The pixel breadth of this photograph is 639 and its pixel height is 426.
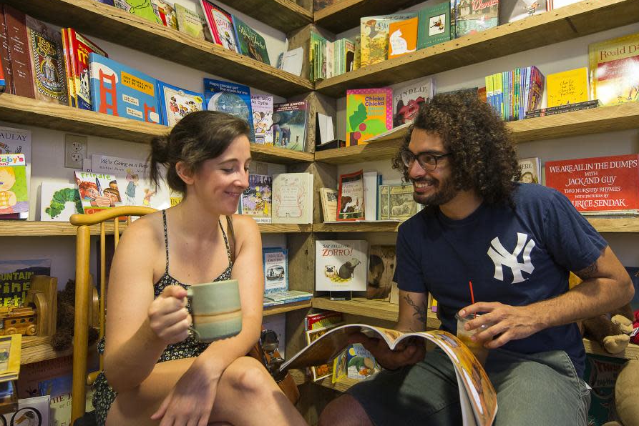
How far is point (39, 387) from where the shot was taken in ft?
5.40

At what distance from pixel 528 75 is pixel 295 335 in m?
1.81

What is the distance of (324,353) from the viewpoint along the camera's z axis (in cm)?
105

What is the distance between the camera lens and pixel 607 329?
1.44 meters

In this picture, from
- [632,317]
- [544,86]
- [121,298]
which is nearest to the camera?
[121,298]

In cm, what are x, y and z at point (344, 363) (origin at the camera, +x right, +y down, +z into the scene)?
(14, 81, 224)

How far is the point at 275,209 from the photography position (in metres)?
2.43

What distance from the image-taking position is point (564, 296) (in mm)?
1151

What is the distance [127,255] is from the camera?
1092mm

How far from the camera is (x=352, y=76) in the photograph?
7.43ft

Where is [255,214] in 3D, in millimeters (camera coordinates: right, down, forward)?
(-363, 10, 2372)

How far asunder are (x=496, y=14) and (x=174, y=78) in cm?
157

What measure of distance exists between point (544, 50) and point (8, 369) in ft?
7.64

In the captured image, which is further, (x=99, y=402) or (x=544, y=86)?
(x=544, y=86)

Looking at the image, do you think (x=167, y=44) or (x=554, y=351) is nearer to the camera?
(x=554, y=351)

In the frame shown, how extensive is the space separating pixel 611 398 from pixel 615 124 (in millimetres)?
1088

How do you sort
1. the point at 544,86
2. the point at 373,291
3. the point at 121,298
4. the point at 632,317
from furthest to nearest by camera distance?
1. the point at 373,291
2. the point at 544,86
3. the point at 632,317
4. the point at 121,298

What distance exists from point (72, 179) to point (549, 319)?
183 centimetres

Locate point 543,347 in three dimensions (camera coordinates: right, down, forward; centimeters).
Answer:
(63, 38, 117)

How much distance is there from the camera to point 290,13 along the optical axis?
7.97 ft

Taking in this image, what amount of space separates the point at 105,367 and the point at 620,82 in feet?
6.56

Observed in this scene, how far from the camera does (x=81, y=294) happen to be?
142 centimetres

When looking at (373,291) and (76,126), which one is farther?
(373,291)
